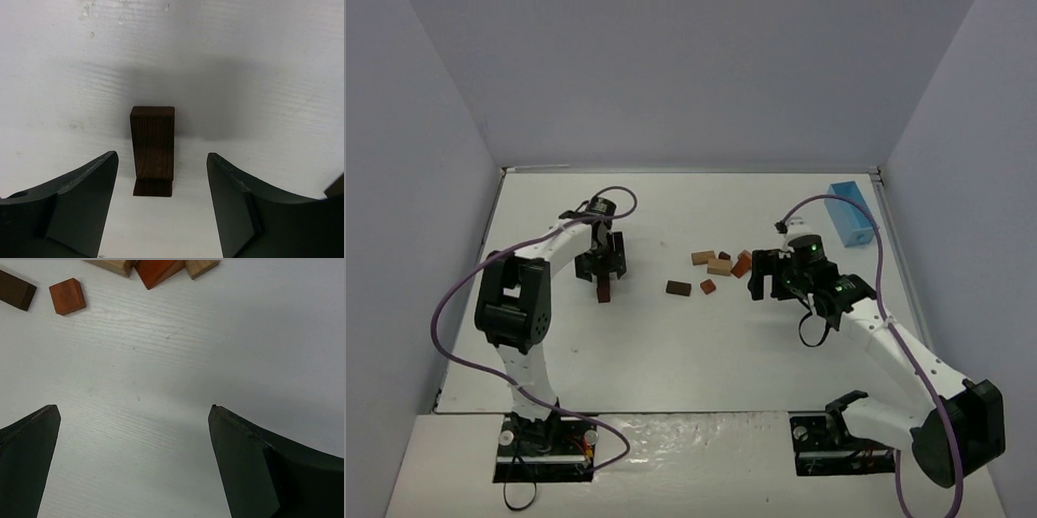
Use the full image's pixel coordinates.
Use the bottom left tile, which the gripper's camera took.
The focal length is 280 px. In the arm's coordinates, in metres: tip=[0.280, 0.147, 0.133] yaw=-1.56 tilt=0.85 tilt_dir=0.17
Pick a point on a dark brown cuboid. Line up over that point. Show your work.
Dark brown cuboid: pixel (6, 287)
Going straight down, the gripper lands at: (158, 390)
Error right in the image ~ -0.159 m
Error up in the image ~ 0.109 m
Image right, in the arm's axes = (cos(yaw), sin(yaw)) = (cos(-1.56), sin(-1.56)) = (0.011, -1.000)
Image up, in the arm's axes = (-sin(yaw), cos(yaw)) = (1.000, 0.011)
Move = error right * image right + error up * image up = -0.159 * (0.011, -1.000) + 0.109 * (1.000, 0.011) = (0.107, 0.160) m
Target = tip + move = (0.280, 0.147) + (0.107, 0.160) = (0.387, 0.307) m
Distance to move = sqrt(0.107**2 + 0.160**2) = 0.192 m
Lined up before the move (within 0.02 m)? 0.192 >= 0.02, so no
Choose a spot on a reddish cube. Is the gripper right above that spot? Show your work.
Reddish cube: pixel (67, 296)
Going straight down, the gripper lands at: (158, 390)
Error right in the image ~ -0.090 m
Error up in the image ~ 0.095 m
Image right, in the arm's axes = (cos(yaw), sin(yaw)) = (cos(-1.56), sin(-1.56)) = (0.011, -1.000)
Image up, in the arm's axes = (-sin(yaw), cos(yaw)) = (1.000, 0.011)
Move = error right * image right + error up * image up = -0.090 * (0.011, -1.000) + 0.095 * (1.000, 0.011) = (0.094, 0.091) m
Target = tip + move = (0.280, 0.147) + (0.094, 0.091) = (0.374, 0.238) m
Distance to move = sqrt(0.094**2 + 0.091**2) = 0.131 m
Lined up (within 0.02 m)? 0.131 >= 0.02, so no
